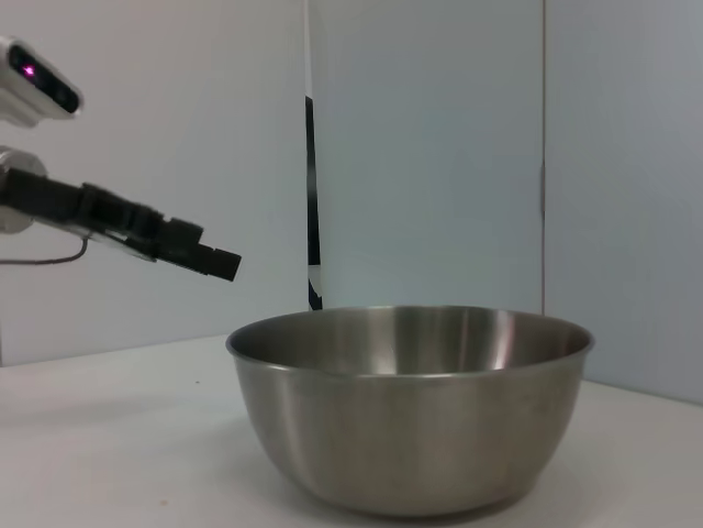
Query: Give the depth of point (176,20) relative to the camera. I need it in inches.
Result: 32.7 inches
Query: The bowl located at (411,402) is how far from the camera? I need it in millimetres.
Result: 318 millimetres
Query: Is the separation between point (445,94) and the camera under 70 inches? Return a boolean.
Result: true
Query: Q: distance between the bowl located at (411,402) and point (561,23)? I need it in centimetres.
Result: 45.4 centimetres
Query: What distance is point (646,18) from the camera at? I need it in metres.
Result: 0.561 metres
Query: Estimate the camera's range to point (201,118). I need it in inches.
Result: 34.1 inches
